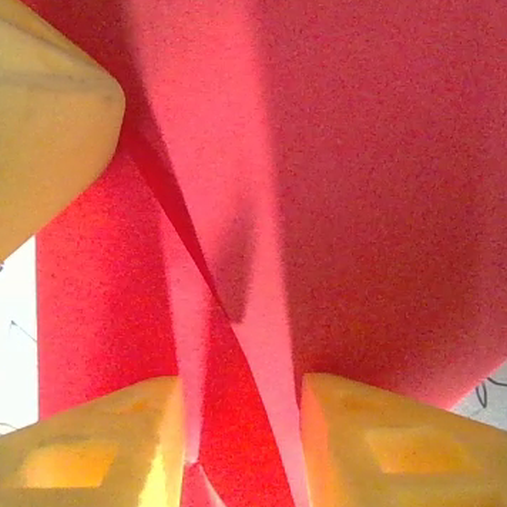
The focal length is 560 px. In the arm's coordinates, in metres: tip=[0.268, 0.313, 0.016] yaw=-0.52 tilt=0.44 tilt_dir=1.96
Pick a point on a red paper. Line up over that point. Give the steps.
Red paper: pixel (399, 67)
Where the gripper would land: (253, 390)
Gap right in the picture ≈ 0.023 m
Gap up in the picture ≈ 0.054 m
Picture right, in the arm's axes = (cos(yaw), sin(yaw)) = (cos(-0.52), sin(-0.52)) = (0.868, -0.497)
Picture up, in the arm's axes = (-sin(yaw), cos(yaw)) = (0.497, 0.868)
Move = gap right × picture right + gap up × picture up = 0.023 × (0.868, -0.497) + 0.054 × (0.497, 0.868) = (0.047, 0.035) m
Goal = tip + move = (0.268, 0.313) + (0.047, 0.035) = (0.315, 0.348) m
Distance to move = √(0.047² + 0.035²) = 0.059 m
Lined up to begin with (within 0.02 m)? 0.059 ≥ 0.02, so no
